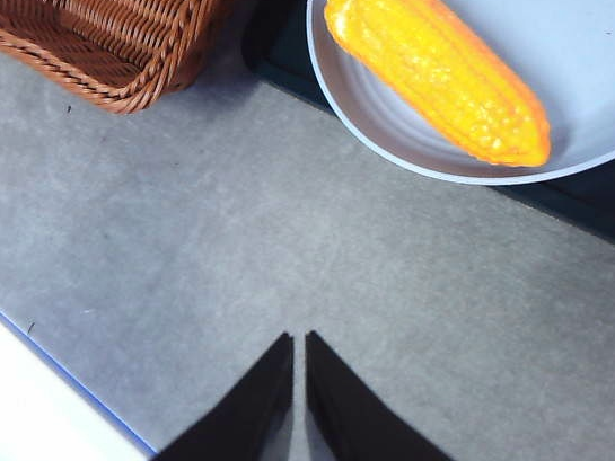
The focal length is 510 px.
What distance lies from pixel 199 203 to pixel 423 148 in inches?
5.63

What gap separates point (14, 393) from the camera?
0.351 m

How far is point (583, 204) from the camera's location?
0.241 m

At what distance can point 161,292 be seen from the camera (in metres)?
0.320

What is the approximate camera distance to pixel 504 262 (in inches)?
9.99

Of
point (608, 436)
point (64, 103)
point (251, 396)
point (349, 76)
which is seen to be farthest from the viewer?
point (64, 103)

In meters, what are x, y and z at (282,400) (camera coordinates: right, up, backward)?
(-0.004, -0.031, -0.092)

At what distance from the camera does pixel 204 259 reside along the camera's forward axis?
312 mm

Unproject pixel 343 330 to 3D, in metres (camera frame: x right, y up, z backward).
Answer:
(0.019, -0.054, -0.276)

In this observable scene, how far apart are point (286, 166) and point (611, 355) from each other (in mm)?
190

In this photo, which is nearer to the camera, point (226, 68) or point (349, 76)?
point (349, 76)

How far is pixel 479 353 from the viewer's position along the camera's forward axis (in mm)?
252

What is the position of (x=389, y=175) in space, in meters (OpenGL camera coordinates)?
(0.045, 0.030, -0.280)

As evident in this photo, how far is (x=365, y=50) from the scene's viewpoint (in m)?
0.250

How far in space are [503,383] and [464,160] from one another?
0.357ft

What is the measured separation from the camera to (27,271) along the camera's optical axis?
362mm

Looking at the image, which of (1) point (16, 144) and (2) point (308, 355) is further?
(1) point (16, 144)

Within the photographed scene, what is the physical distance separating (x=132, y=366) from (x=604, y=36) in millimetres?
319

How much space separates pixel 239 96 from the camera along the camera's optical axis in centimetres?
32.0

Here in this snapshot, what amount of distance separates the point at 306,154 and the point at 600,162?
0.149 m

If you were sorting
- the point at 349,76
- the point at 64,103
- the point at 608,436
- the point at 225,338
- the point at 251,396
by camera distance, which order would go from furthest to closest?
the point at 64,103, the point at 225,338, the point at 349,76, the point at 608,436, the point at 251,396

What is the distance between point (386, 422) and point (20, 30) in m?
0.352

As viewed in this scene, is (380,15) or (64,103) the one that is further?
(64,103)
